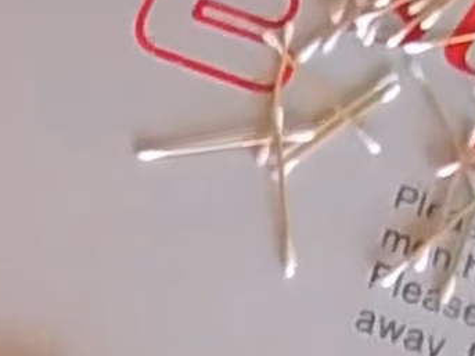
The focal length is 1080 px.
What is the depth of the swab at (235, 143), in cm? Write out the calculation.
Edge pixels: (134, 148), (314, 139)
Physical span ≈ 7.2 cm
Apparent span = √((314 − 134)² + (148 − 139)²) = 180 px
Depth = focal length × physical span / apparent span = 1080 × 7.2 / 180 = 43.2 cm
